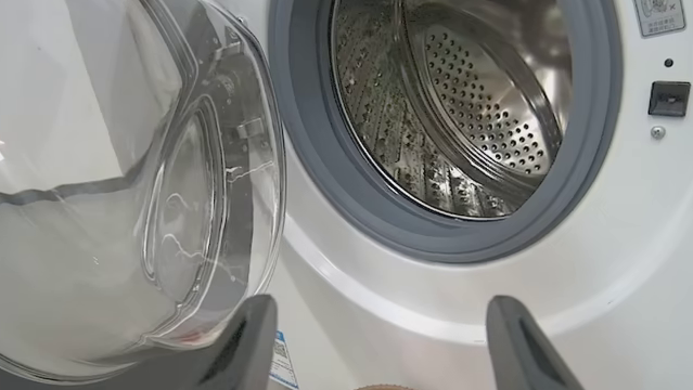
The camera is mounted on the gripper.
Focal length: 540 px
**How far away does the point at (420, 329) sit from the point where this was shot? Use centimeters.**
53.5 cm

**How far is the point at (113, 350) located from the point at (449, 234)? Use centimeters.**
30.6 cm

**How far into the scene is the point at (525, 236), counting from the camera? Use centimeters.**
43.7 cm

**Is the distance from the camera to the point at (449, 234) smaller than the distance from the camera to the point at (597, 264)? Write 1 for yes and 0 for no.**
0

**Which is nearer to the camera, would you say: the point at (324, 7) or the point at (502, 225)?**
the point at (502, 225)

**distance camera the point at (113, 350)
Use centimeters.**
32.9 cm

